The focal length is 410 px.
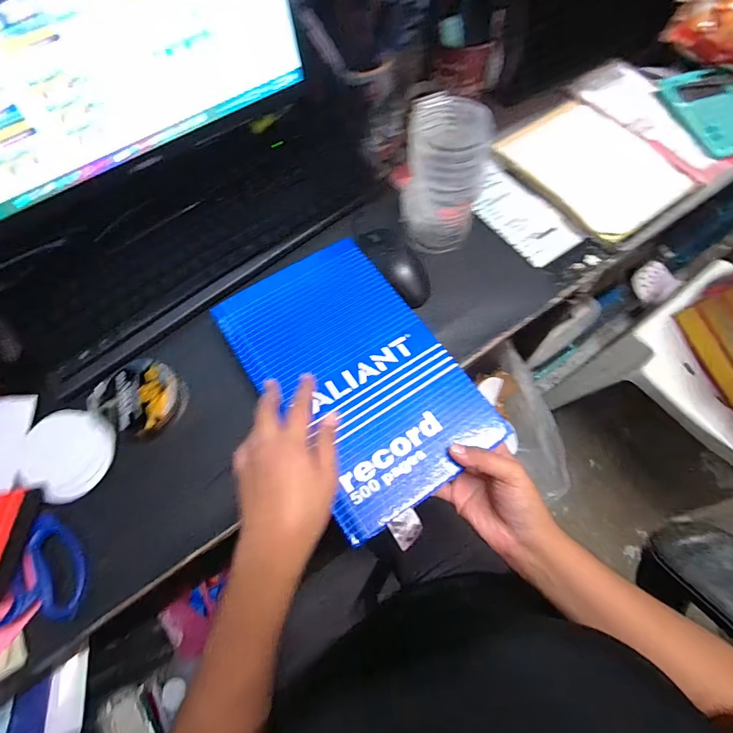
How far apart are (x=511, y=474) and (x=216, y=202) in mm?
440

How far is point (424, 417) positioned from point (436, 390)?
30 mm

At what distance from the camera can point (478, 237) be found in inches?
20.01

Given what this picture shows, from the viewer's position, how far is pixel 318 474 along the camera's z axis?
1.058 feet

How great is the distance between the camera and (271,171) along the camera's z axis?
0.52m

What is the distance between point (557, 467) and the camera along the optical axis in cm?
60.3

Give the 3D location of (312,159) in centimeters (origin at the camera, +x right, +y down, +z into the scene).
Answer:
(-7.1, -27.4, 53.7)

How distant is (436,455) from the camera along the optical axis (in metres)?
0.37

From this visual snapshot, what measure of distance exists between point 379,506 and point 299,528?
7.7 cm

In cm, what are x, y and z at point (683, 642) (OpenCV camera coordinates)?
(25.4, 22.2, 32.6)

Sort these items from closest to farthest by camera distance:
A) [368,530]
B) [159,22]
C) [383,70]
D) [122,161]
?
[368,530]
[159,22]
[122,161]
[383,70]

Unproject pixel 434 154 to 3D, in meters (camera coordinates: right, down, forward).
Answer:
(0.071, -0.221, 0.424)

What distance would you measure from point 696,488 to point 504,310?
97.1cm

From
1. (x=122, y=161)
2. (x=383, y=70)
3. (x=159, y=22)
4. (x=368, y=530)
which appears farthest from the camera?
(x=383, y=70)

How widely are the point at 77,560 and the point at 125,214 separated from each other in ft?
1.15

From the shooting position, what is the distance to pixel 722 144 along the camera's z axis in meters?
0.54

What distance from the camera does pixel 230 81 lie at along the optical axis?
450 millimetres

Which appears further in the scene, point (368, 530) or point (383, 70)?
point (383, 70)

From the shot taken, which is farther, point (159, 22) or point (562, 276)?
point (562, 276)

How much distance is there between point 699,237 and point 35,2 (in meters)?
1.42

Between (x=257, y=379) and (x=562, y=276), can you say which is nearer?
(x=257, y=379)

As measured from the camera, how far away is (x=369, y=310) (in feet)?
1.44

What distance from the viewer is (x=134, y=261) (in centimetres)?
45.1
